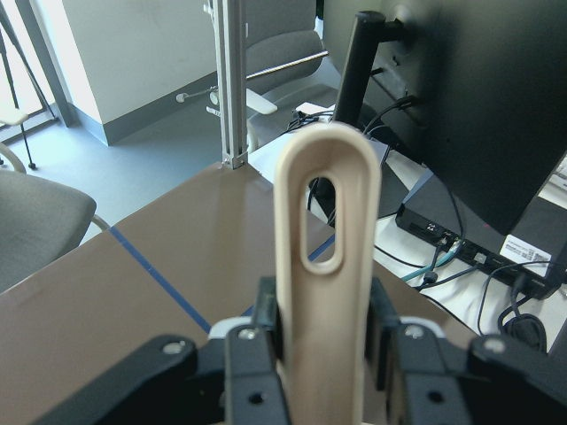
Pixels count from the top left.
What's the depth of the point at x=228, y=310 in this frame? Tell me briefly.
Answer: Looks like 21.0 inches.
How far does the point at x=188, y=148 lie from the point of view of this shot? Tell me briefly.
Answer: Maybe 83.0 inches.
what depth is the point at x=19, y=234 at
Tell me briefly.
Answer: Somewhere near 41.9 inches.
